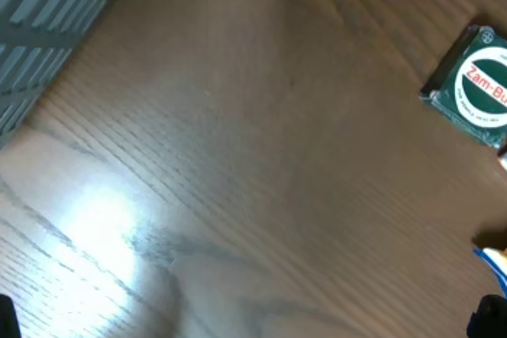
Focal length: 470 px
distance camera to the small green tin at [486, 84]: 12.8 inches.
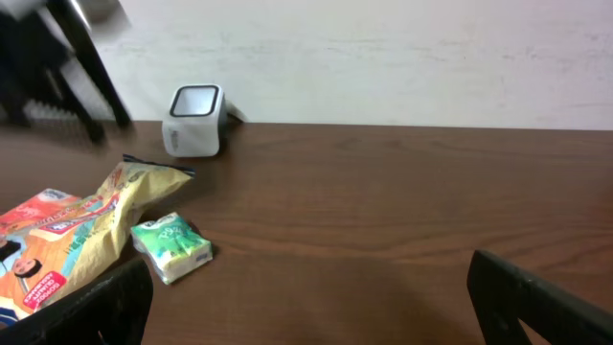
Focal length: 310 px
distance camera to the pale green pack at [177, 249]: 11.4 inches.
